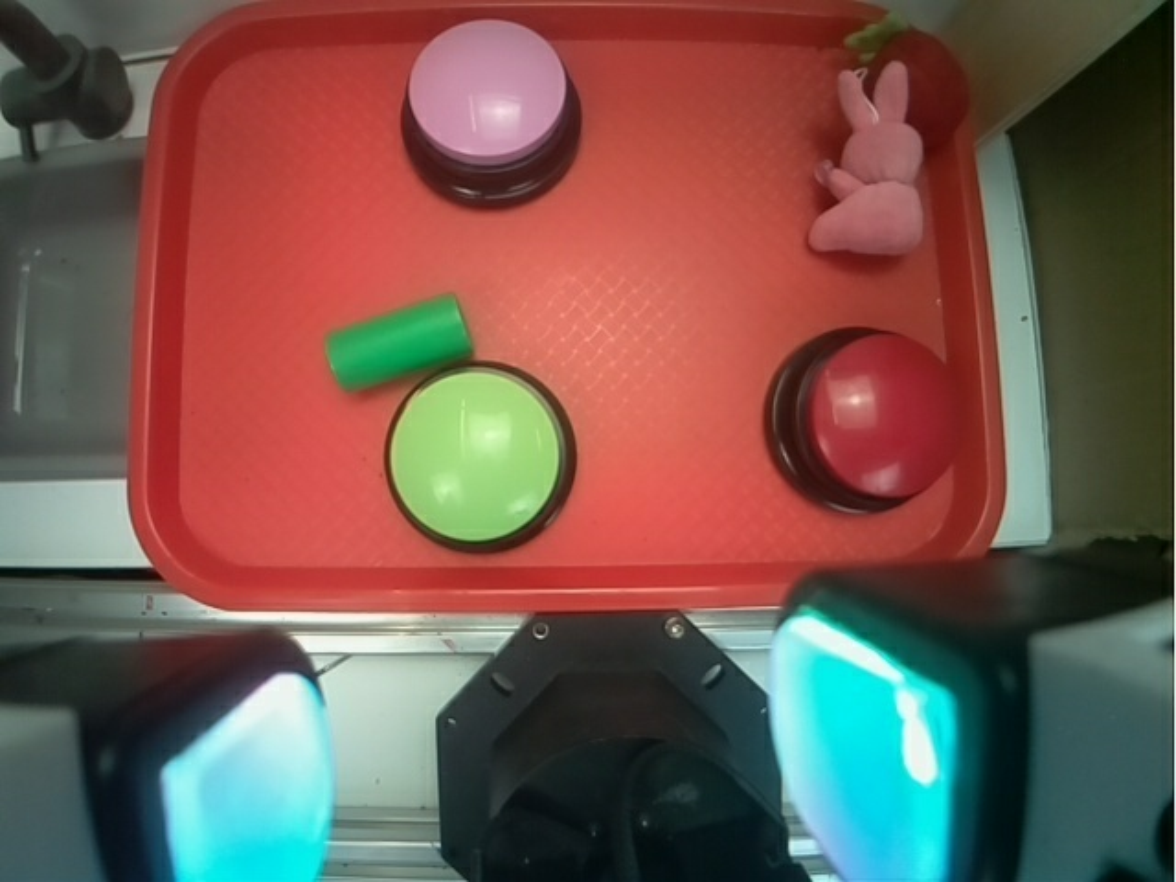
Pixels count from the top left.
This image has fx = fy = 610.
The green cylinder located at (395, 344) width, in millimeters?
27 millimeters
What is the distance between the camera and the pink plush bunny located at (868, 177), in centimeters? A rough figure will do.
27 centimeters
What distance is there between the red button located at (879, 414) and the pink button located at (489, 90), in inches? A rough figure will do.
9 inches
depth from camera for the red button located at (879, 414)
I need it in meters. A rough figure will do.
0.26 meters
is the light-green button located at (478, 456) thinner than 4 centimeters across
no
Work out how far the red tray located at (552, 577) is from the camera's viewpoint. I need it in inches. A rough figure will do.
11 inches
